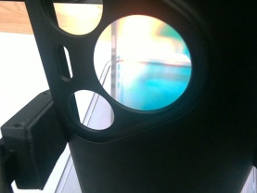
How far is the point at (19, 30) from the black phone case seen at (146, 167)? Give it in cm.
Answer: Just about 36.5cm.
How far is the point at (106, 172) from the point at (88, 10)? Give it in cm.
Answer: Just about 31.7cm.
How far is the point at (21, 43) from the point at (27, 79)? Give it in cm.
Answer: Just about 7.4cm.
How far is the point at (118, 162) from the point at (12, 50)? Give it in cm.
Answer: Just about 28.2cm.
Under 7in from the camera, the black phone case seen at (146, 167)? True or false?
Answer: True
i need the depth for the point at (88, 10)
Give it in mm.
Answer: It's about 344mm away.
